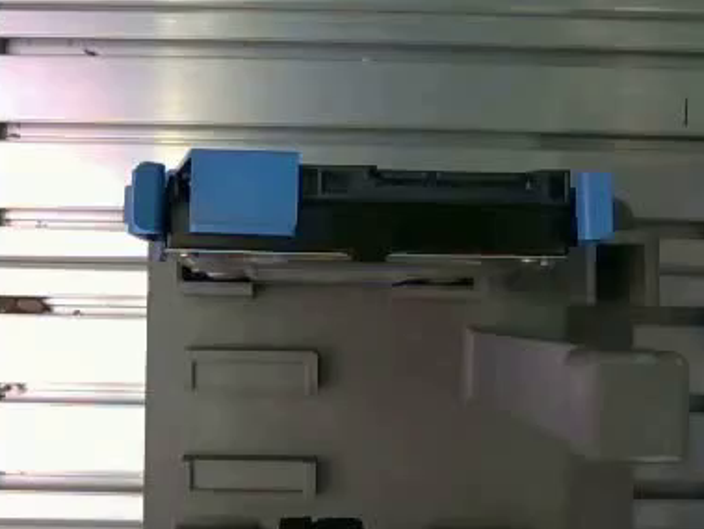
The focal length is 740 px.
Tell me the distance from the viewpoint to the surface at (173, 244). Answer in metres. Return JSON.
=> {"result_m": 0.177}
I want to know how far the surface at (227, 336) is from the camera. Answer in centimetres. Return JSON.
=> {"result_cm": 32.2}
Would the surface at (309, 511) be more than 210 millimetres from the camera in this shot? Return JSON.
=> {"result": true}
